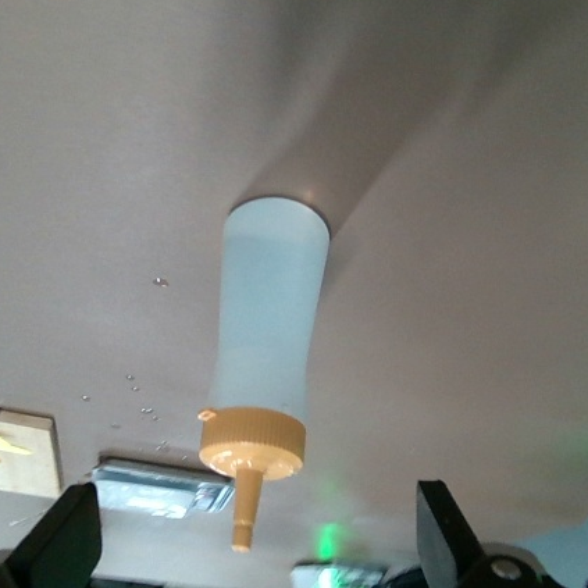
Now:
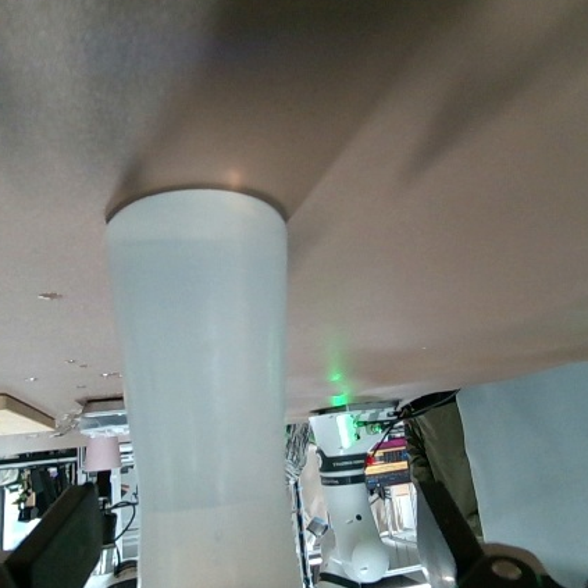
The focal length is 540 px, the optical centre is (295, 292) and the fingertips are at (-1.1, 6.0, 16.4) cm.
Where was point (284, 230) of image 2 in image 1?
[328, 246]
